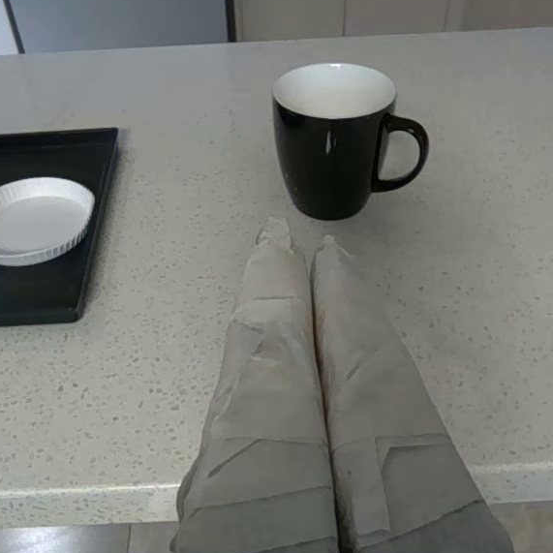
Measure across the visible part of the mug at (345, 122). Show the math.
Actual span ≈ 10.9 cm
Edge pixels: (331, 63), (366, 203)
Apparent span = √((366 - 331)² + (203 - 63)²) = 144 px
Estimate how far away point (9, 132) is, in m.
0.592
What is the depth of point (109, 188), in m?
0.521
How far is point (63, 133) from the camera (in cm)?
56.9
